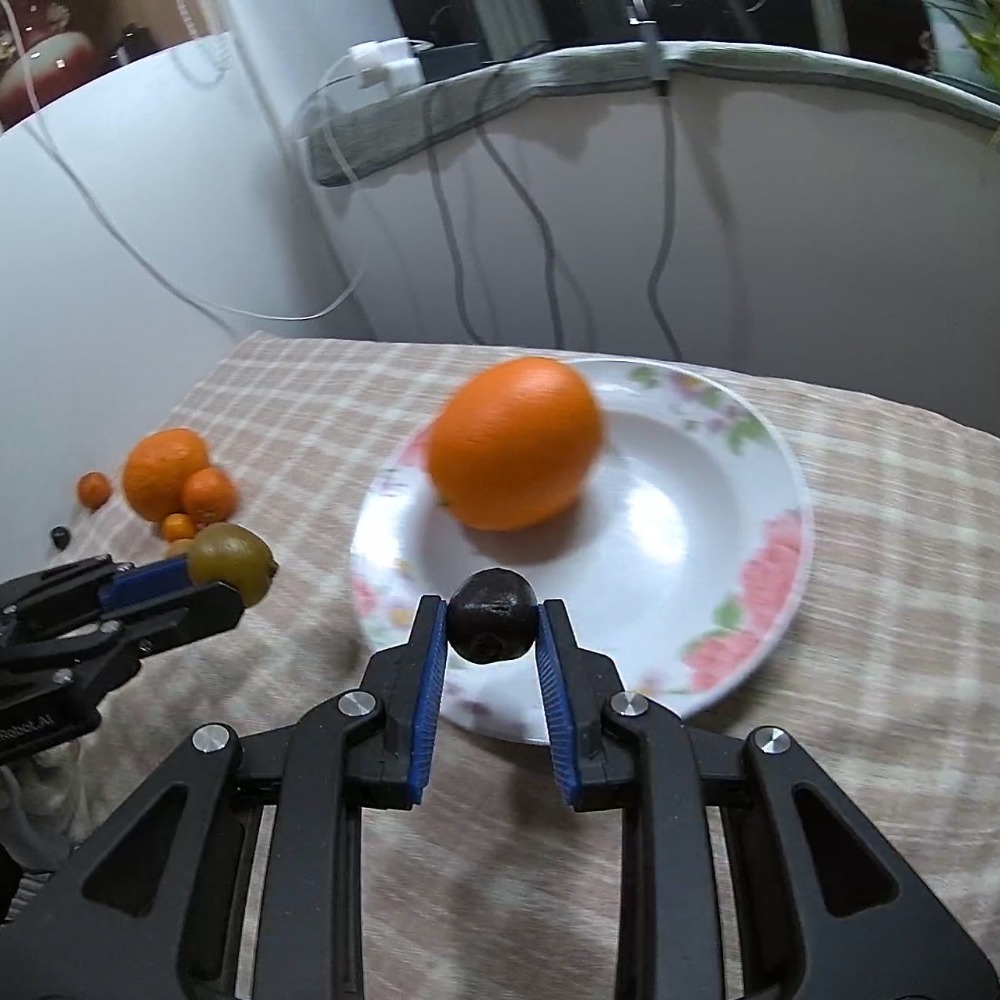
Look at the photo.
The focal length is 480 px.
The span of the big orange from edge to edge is 7cm.
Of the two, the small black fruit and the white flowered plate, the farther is the white flowered plate.
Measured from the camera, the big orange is 17cm away.
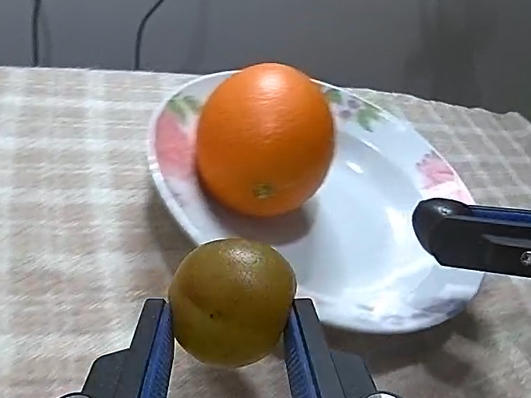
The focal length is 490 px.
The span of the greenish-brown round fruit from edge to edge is 3cm.
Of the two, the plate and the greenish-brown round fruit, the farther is the plate.
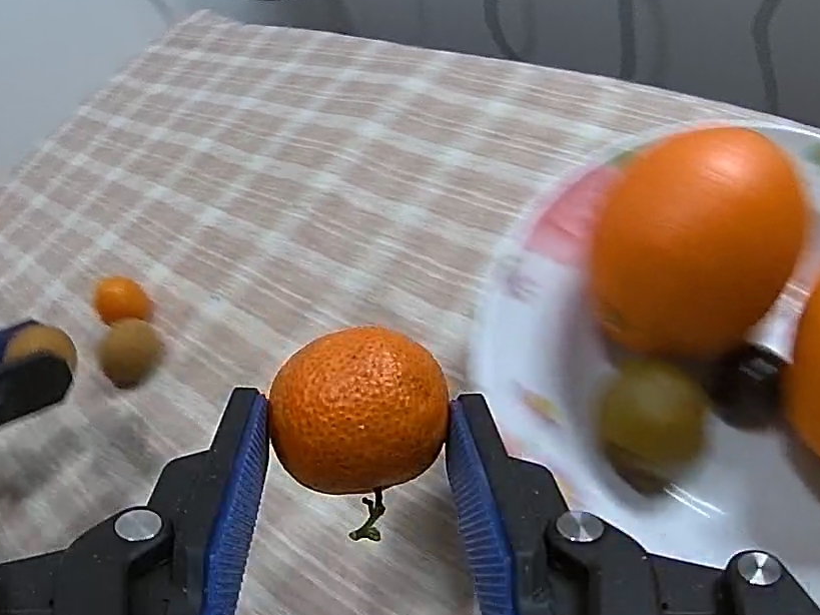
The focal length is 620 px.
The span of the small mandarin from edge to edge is 3cm.
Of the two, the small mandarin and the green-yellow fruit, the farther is the green-yellow fruit.
